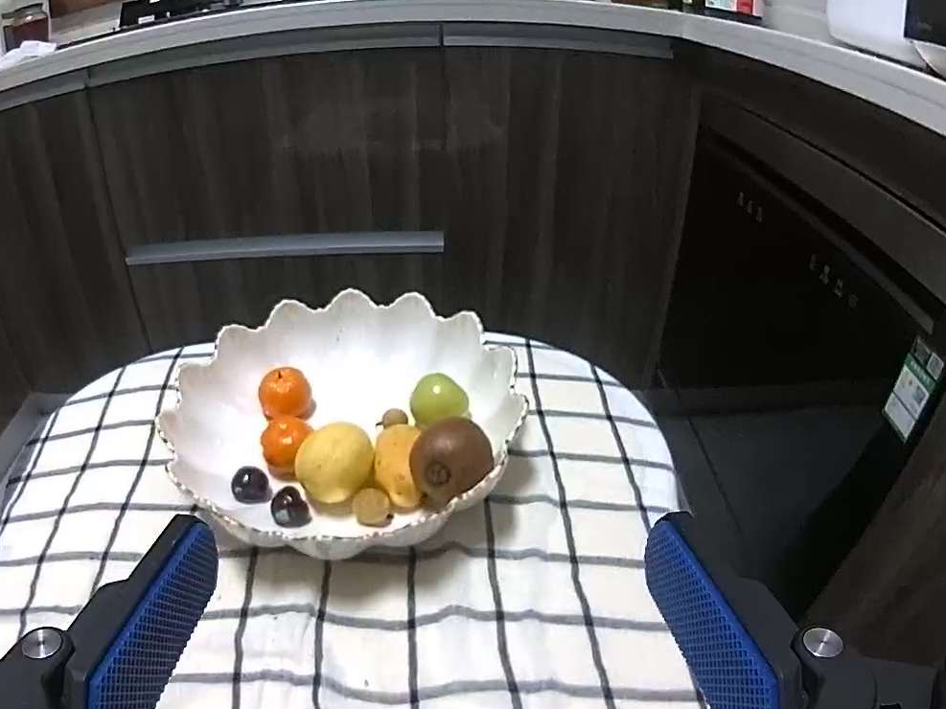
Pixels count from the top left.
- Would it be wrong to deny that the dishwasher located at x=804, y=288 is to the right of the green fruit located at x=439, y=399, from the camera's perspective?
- yes
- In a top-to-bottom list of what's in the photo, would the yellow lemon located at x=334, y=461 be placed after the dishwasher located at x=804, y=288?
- yes
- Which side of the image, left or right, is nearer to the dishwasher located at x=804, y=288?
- right
